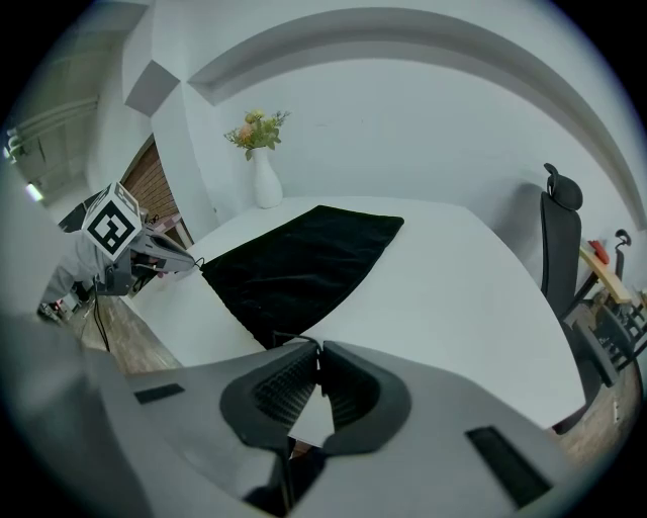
> Which is at a greater distance from the camera, the surface at (361, 323) or the surface at (220, 282)?
The surface at (220, 282) is farther.
> Range to the surface at (209, 217)?
767 mm.
> depth of the surface at (208, 343)
About 144 mm.
> For this image, determine the depth of the surface at (219, 191).
That's 727 mm.
> The surface at (461, 289) is how far from the camera?
It's 162 mm away.
> Less than 400 mm from the camera: is that where the surface at (312, 186) is? Answer yes or no.
No
